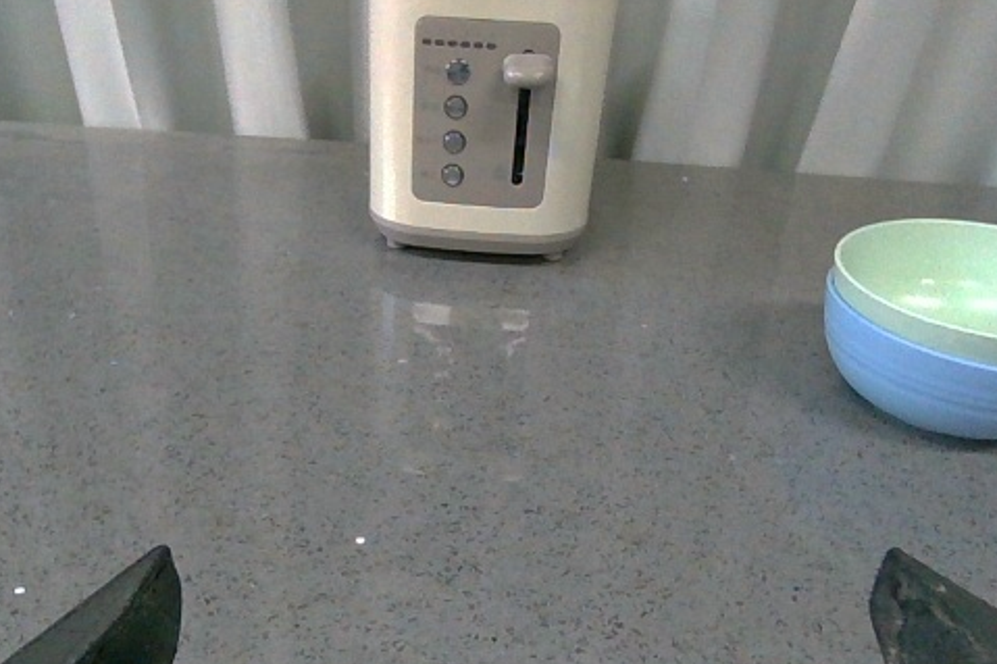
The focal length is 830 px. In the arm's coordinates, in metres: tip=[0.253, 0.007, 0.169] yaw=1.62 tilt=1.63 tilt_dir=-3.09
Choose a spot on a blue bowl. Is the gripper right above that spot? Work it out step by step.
Blue bowl: at (943, 392)
Spot straight below the gripper: below the image
Error right in the image ≈ 0.221 m
Error up in the image ≈ 0.255 m
Image right, in the arm's axes = (cos(yaw), sin(yaw)) = (cos(1.62), sin(1.62)) = (-0.049, 0.999)
Image up, in the arm's axes = (-sin(yaw), cos(yaw)) = (-0.999, -0.049)
Move = error right × image right + error up × image up = 0.221 × (-0.049, 0.999) + 0.255 × (-0.999, -0.049) = (-0.266, 0.208) m
Target = tip + move = (0.253, 0.007) + (-0.266, 0.208) = (-0.013, 0.215) m
Distance to move = √((-0.266)² + 0.208²) = 0.338 m
Lined up (within 0.02 m)? 0.338 ≥ 0.02, so no
